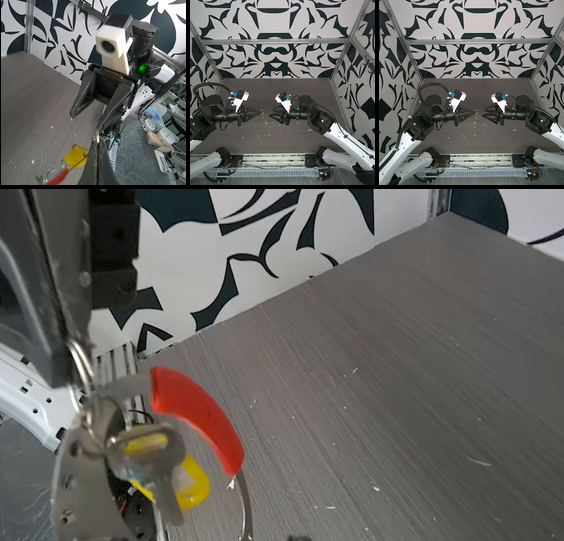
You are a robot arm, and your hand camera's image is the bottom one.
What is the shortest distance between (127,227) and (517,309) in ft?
2.041

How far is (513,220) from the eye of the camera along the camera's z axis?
2.471ft

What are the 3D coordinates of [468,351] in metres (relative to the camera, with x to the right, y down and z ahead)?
(0.254, -0.019, 0.583)

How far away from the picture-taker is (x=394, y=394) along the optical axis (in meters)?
0.552

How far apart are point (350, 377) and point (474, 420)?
15.8cm

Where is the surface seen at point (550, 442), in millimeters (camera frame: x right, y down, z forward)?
(288, 79, 481)

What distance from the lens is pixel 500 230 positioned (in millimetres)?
781

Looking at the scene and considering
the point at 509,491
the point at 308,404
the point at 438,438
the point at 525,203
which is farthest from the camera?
the point at 525,203

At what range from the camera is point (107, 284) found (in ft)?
0.537

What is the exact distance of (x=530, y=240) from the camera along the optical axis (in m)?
0.743

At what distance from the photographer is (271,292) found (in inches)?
32.79

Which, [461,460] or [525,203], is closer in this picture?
[461,460]

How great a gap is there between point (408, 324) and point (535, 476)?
0.849 feet

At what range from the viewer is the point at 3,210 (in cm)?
9.8

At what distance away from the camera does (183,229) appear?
65.7 cm

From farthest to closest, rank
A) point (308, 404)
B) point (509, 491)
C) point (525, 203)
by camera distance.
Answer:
point (525, 203), point (308, 404), point (509, 491)

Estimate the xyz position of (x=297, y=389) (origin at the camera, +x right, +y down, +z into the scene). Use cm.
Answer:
(1.6, 3.5, 58.5)

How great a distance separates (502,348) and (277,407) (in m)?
0.320

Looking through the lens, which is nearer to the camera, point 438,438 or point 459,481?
point 459,481

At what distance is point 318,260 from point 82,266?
0.764 meters

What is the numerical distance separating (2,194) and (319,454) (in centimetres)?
45.7

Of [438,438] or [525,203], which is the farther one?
[525,203]

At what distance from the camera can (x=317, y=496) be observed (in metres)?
0.471
